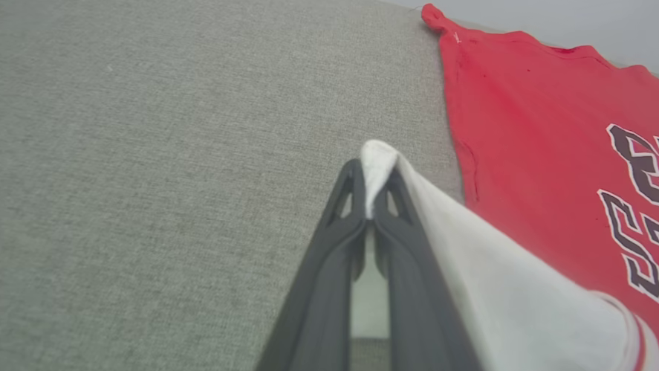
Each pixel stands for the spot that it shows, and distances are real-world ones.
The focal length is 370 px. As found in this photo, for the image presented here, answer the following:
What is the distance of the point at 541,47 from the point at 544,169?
0.213 m

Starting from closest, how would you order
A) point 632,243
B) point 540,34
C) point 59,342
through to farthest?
point 59,342, point 632,243, point 540,34

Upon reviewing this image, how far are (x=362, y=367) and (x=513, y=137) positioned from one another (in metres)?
0.184

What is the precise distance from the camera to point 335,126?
0.767 feet

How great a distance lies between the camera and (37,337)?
0.157m

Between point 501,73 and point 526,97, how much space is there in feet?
0.120

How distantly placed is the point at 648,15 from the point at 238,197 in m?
0.742

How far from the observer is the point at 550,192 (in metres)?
0.218

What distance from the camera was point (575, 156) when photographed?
24.2 cm

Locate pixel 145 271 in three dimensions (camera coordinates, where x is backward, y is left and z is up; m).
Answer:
(-0.173, 0.079, -0.036)

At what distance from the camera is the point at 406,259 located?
7.2 cm

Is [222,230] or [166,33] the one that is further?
[166,33]

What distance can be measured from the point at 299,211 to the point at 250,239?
0.088 feet

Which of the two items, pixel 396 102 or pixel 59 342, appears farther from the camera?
pixel 396 102

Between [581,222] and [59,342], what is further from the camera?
[581,222]

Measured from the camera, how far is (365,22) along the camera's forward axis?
0.345m

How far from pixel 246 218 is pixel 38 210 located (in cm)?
9.3

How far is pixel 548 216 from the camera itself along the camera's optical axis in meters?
0.206

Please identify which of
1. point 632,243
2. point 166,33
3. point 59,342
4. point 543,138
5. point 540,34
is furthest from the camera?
point 540,34

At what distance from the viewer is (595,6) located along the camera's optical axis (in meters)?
0.529

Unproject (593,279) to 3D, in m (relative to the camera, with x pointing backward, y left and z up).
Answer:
(-0.185, -0.143, -0.052)

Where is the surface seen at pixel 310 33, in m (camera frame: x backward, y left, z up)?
(-0.310, 0.017, 0.132)

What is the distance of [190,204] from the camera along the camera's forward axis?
193 mm
